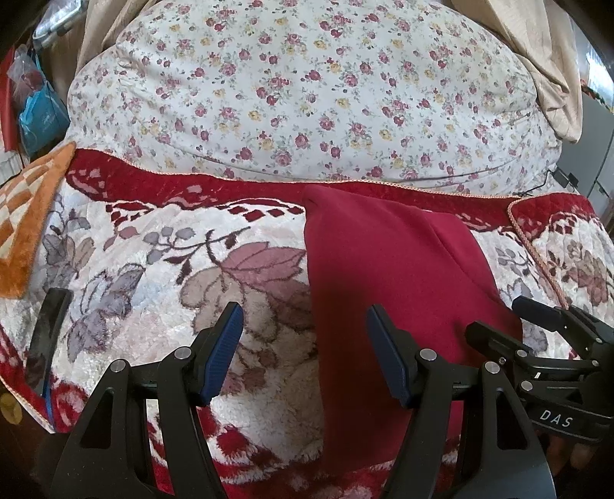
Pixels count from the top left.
Input: So how far away from us is the spot at 352,142 in this picture?
Output: 411mm
Input: Could you figure out which of the dark red garment near 388,276 and the plush floral blanket near 154,276 is farther away?
Output: the plush floral blanket
Input: The big floral pillow near 307,88 — depth?
Output: 377mm
Input: In this photo, does the spot at 252,318 lie less than 100mm from the point the shot was taken from? Reply YES or NO.
Output: NO
Input: Which of these two is further from the camera: the spot at 215,316, the spot at 241,221?
Output: the spot at 241,221
Input: Say the depth of the spot at 288,117.
Output: 395mm
Input: What distance separates the spot at 320,415 from the camera?
Output: 151mm
